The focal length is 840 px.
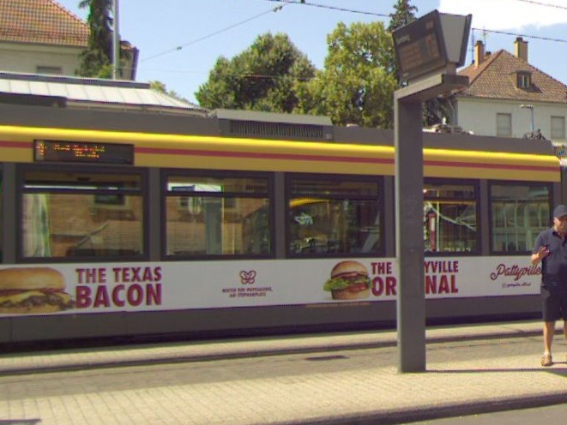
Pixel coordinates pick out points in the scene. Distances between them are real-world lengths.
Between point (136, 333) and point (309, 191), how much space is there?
361 centimetres

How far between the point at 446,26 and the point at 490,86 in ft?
168

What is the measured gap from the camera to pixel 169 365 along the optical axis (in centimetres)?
1036

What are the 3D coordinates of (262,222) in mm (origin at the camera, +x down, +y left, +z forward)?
(142, 257, 12954)

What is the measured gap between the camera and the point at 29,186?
39.7 ft

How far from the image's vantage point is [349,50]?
49617 millimetres

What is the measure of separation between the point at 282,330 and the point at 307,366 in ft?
13.4

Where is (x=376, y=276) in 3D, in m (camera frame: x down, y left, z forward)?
(0.98, -1.49, 13.51)

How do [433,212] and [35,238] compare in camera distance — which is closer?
[35,238]

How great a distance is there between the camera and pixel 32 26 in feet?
138

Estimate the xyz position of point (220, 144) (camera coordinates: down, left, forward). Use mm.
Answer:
(-958, 863, 12886)

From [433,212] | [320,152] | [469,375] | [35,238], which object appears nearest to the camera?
[469,375]

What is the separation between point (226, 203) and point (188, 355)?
4588 mm

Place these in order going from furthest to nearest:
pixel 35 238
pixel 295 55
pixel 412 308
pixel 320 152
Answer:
pixel 295 55 → pixel 320 152 → pixel 35 238 → pixel 412 308

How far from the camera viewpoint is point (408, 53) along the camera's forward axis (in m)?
8.37

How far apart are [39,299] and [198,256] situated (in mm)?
2087

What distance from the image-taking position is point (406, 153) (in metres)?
8.75

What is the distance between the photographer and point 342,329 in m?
12.8

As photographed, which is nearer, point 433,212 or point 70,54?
point 433,212

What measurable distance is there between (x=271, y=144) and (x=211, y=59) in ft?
211

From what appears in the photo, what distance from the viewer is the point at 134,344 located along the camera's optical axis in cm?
1157

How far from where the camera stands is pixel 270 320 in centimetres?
1295

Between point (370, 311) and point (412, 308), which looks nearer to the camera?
point (412, 308)
